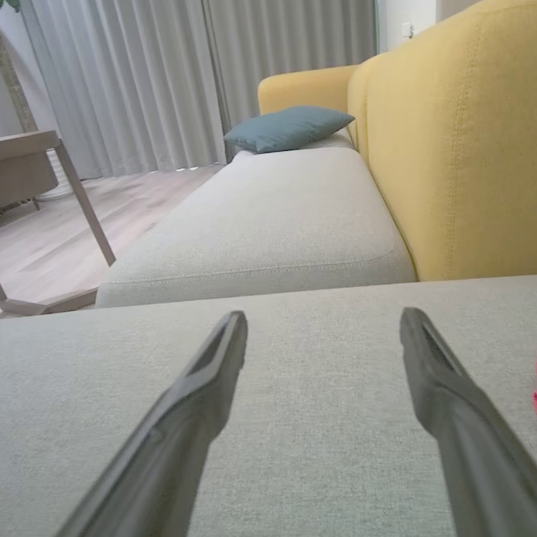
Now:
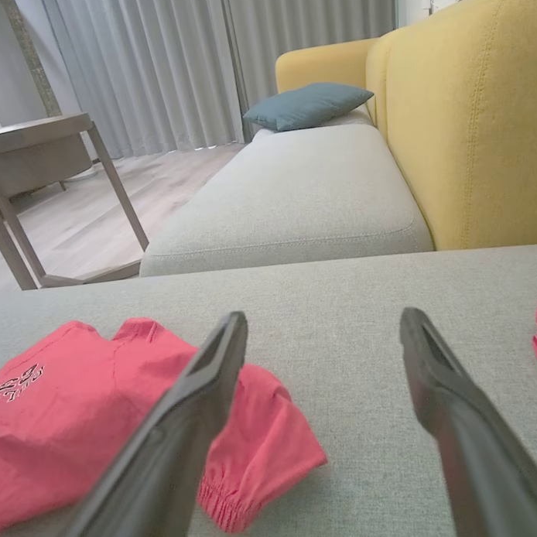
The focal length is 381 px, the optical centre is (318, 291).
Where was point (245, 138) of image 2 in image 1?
[227, 160]
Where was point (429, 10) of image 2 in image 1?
[410, 36]
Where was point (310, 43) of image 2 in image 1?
[293, 68]
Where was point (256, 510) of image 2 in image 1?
out of view
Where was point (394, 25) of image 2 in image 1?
[375, 52]
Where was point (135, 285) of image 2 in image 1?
[80, 320]
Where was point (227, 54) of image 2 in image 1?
[210, 77]
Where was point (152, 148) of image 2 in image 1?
[132, 168]
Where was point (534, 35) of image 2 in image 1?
[520, 52]
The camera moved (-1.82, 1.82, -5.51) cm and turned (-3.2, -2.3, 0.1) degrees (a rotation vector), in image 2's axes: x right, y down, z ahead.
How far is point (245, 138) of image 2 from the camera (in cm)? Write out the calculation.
In image 1: (227, 160)
Lens distortion: small
Without the rotation = (227, 160) rotated by (3.2, 2.3, -0.1) degrees = (241, 137)
Shift in x = 241 - 245 = -4 px, too small to triangulate
Estimated depth: about 367.4 cm
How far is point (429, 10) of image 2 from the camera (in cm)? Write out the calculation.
In image 1: (410, 36)
Lens distortion: too large to triangulate
Estimated depth: about 197.6 cm
